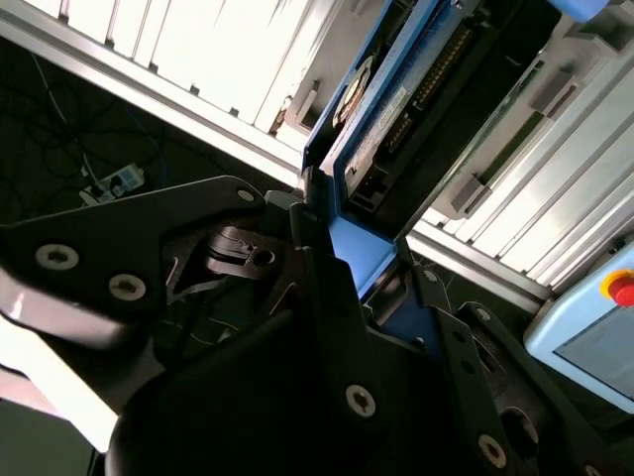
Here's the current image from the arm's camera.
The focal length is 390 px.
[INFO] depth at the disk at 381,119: 14 cm
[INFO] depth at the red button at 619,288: 39 cm
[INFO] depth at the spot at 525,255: 43 cm
